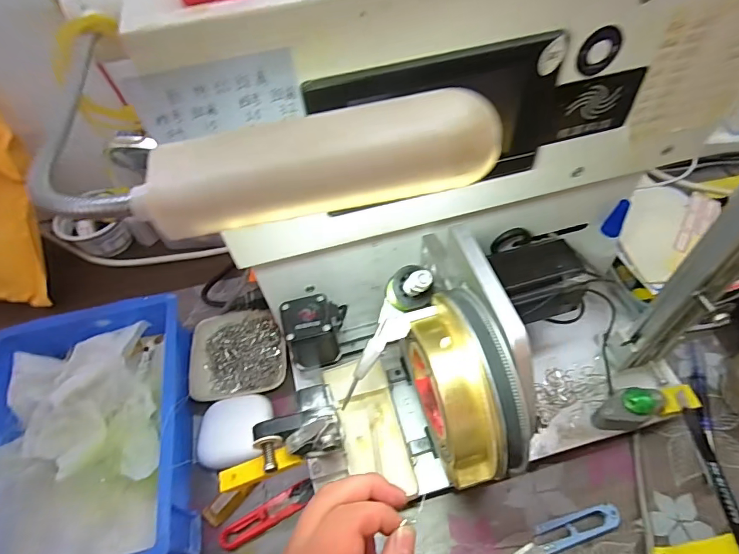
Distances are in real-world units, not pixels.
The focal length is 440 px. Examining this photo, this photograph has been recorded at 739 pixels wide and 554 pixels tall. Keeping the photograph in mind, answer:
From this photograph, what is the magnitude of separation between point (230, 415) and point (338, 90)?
31.3cm

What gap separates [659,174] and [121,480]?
0.679m

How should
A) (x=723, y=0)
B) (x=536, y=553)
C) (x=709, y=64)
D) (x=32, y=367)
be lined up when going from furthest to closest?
(x=32, y=367) → (x=536, y=553) → (x=709, y=64) → (x=723, y=0)

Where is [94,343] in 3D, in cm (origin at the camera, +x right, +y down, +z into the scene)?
(-27.6, 6.7, 44.6)

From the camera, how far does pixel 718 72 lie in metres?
0.276

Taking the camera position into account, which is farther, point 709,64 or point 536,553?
point 536,553

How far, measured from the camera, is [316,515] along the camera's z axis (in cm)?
22.2

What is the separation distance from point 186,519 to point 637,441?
0.409 m

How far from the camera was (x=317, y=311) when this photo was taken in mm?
377

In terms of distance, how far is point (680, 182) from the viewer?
545mm

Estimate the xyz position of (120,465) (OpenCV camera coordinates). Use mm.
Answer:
(-218, 165, 384)

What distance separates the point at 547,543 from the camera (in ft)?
1.156

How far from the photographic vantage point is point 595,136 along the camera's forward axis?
0.300 metres

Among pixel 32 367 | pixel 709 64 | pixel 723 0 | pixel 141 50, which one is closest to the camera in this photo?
pixel 141 50

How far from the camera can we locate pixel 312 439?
11.37 inches

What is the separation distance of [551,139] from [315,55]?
0.508 ft

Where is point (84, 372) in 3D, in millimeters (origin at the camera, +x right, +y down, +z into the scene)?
(-271, 92, 422)

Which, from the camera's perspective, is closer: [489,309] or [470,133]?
[470,133]

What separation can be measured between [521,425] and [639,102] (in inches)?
8.28

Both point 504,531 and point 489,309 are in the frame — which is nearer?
point 489,309

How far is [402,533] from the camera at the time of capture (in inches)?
9.01

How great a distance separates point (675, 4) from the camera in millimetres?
234

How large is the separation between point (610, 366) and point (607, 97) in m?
0.260
